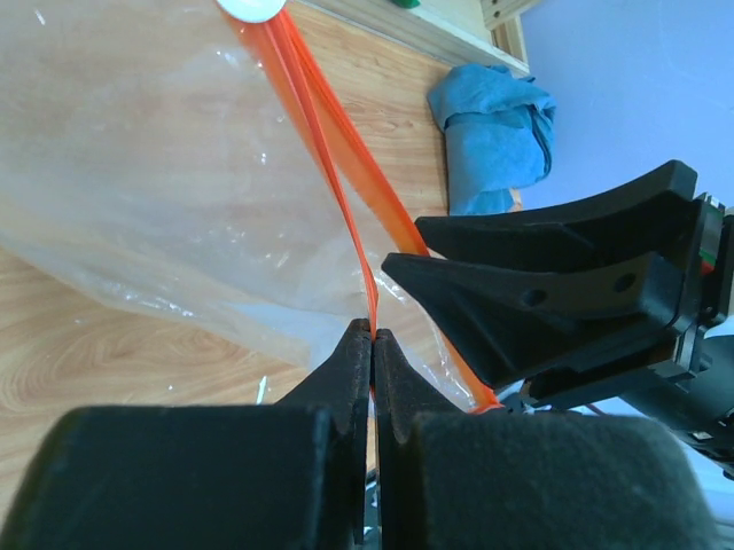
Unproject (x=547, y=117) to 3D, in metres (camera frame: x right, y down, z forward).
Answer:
(0.261, -0.243, 0.668)

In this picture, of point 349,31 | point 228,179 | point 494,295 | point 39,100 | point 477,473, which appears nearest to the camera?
point 477,473

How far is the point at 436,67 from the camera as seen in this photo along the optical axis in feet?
2.065

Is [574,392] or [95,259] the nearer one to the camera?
[574,392]

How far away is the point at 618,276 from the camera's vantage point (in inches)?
5.53

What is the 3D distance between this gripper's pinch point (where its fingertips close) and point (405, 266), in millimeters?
58

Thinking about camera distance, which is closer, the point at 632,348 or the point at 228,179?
the point at 632,348

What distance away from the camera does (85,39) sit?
31.4 cm

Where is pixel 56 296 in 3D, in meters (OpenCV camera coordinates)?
(-0.202, 0.011, 0.282)

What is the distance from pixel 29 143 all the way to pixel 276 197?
17.2cm

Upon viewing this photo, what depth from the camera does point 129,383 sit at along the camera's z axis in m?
0.303

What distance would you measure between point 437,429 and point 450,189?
1.912 feet

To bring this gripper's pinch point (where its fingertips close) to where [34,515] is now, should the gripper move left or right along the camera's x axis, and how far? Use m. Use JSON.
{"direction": "left", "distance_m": 0.022}

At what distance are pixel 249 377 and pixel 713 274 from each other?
31.8 centimetres

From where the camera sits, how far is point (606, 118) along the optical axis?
0.700 m

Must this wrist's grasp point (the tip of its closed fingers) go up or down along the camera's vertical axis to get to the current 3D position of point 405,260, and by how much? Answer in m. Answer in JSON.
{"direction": "up", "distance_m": 0.027}

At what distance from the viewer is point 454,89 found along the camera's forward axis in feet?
1.905

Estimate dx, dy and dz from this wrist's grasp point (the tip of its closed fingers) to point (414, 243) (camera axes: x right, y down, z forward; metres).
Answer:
(0.019, -0.035, 0.059)

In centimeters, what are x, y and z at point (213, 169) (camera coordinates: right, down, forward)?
(-13.0, -9.0, 36.3)

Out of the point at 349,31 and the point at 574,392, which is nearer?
the point at 574,392

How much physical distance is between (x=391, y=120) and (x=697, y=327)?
461 millimetres

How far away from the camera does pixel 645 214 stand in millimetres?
165

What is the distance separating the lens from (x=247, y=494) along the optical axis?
0.031m

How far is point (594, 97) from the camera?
707 mm

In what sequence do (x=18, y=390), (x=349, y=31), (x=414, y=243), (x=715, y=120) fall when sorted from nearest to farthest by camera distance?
(x=414, y=243), (x=18, y=390), (x=349, y=31), (x=715, y=120)

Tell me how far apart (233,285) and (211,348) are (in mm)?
52

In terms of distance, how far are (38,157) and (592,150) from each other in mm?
730
